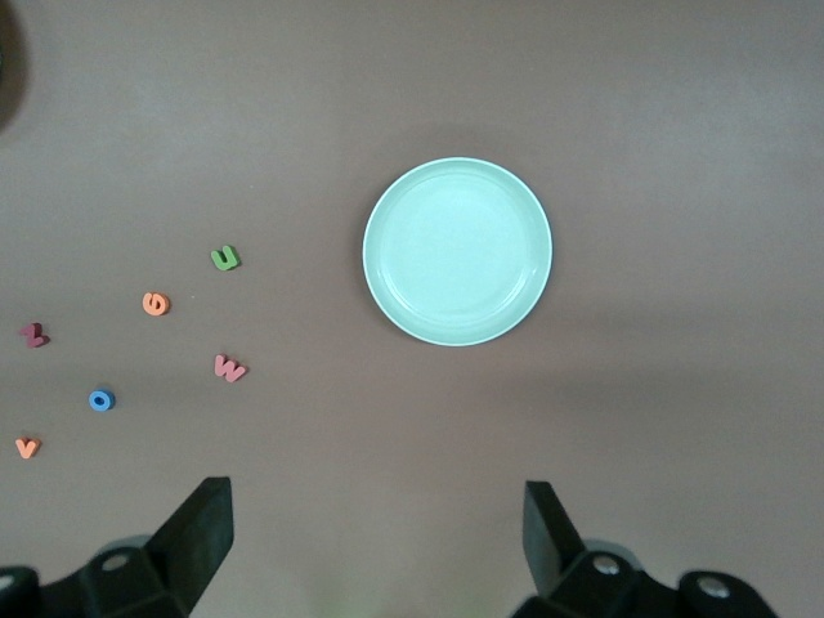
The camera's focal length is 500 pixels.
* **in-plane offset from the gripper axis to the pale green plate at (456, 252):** Right 0.059 metres, then up 0.078 metres
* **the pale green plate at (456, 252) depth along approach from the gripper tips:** 0.391 metres
